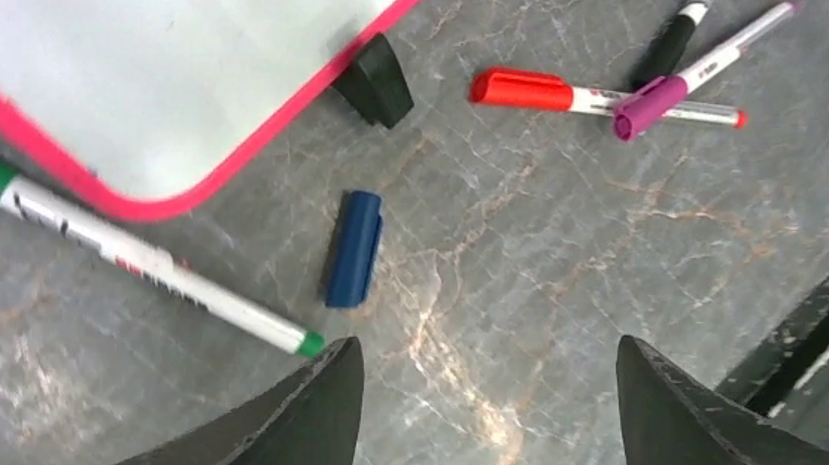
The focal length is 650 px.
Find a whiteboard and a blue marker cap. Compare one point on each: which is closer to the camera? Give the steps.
Whiteboard: pixel (137, 35), depth ≈ 14.9 cm
Blue marker cap: pixel (363, 209), depth ≈ 22.3 cm
Compare the depths: 14.9 < 22.3
Answer: whiteboard
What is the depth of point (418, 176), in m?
0.242
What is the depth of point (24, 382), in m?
0.188
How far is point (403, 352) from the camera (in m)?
0.242
